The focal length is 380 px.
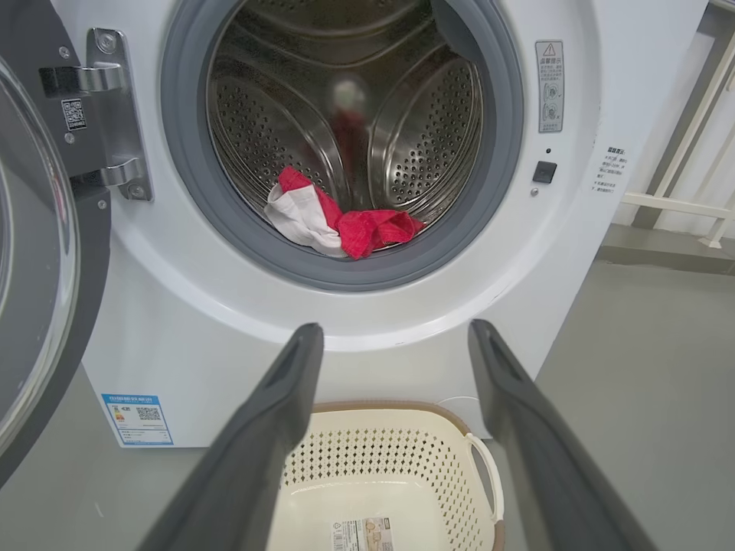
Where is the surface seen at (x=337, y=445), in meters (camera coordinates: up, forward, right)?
(-0.240, 0.520, -0.042)

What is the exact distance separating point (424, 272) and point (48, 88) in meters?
0.35

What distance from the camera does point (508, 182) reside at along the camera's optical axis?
14.69 inches

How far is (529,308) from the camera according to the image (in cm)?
43.5

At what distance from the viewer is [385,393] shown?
1.700 ft

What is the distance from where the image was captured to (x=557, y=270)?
0.41 meters

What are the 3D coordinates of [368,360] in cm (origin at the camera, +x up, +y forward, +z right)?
(-11.2, 49.0, 0.2)

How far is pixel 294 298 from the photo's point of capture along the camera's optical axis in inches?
17.70

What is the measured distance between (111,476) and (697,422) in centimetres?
111.1

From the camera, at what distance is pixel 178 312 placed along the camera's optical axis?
0.42 metres

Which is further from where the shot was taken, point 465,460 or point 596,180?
point 465,460

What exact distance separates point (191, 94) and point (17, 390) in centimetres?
25.1

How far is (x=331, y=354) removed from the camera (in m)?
0.49

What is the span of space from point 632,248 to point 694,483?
2.951 feet

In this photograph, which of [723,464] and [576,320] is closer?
[723,464]

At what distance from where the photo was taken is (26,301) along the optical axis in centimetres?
24.2

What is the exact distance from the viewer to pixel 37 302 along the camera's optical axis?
245 mm

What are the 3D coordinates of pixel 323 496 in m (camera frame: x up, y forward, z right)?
(-0.306, 0.509, -0.061)

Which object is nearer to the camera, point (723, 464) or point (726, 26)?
point (723, 464)

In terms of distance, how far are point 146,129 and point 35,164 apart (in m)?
0.14

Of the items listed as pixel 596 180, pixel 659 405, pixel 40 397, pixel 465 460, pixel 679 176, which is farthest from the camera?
pixel 679 176

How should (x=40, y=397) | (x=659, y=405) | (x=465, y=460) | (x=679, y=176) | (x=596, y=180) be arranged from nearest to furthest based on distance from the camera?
1. (x=40, y=397)
2. (x=596, y=180)
3. (x=465, y=460)
4. (x=659, y=405)
5. (x=679, y=176)

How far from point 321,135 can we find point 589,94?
0.45 meters
